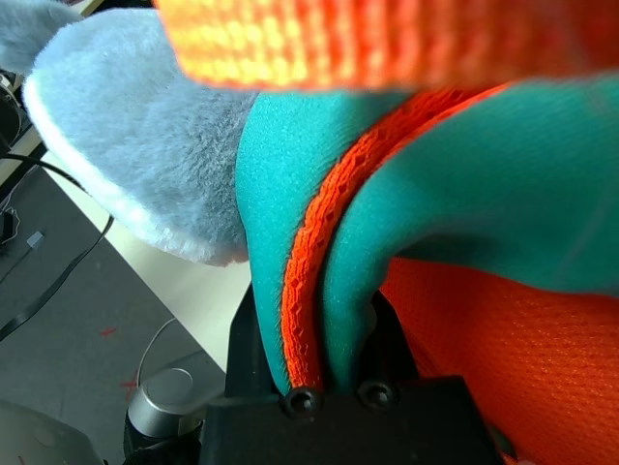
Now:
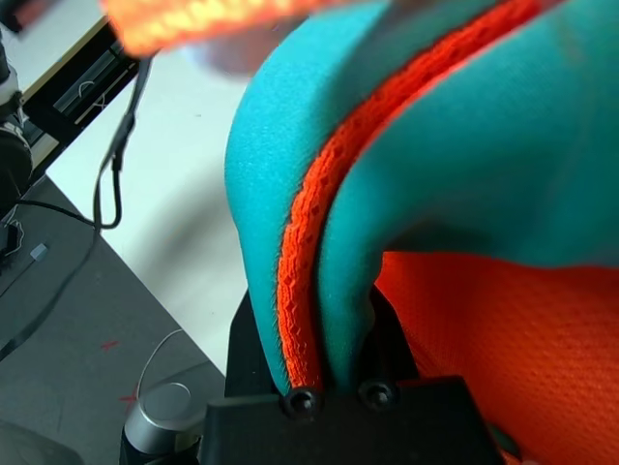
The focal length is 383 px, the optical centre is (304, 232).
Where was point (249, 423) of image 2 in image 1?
on the gripper
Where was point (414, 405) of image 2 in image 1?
on the gripper
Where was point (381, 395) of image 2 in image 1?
on the gripper
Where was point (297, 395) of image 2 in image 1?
on the gripper
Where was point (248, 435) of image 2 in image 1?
on the gripper
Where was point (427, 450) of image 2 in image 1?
on the gripper
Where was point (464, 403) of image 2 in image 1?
on the gripper
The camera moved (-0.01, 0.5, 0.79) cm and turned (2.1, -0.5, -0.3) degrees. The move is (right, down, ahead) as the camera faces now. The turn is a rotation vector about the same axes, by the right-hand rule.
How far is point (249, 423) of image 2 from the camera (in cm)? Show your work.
Match in image 1: it moves with the camera, so can't triangulate
Estimated depth ≈ 6.7 cm
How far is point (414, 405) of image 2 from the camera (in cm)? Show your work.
Match in image 1: it moves with the camera, so can't triangulate
Estimated depth ≈ 7.0 cm
